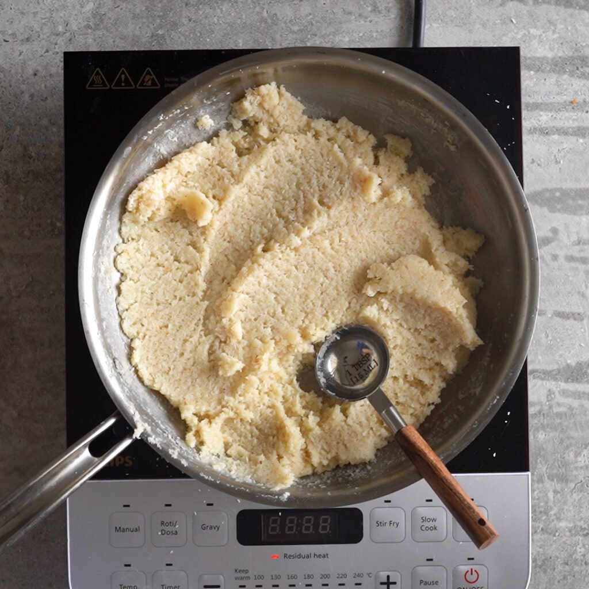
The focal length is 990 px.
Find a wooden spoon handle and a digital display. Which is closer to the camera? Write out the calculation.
Wooden spoon handle: pixel (446, 486), depth ≈ 54.5 cm
Digital display: pixel (299, 526), depth ≈ 60.8 cm
Depths: 54.5 < 60.8
Answer: wooden spoon handle
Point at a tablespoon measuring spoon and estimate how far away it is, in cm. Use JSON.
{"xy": [363, 379], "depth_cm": 59.9}
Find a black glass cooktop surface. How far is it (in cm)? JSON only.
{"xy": [155, 76], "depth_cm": 60.9}
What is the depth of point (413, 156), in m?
0.62
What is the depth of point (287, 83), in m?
0.61
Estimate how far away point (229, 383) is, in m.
0.59
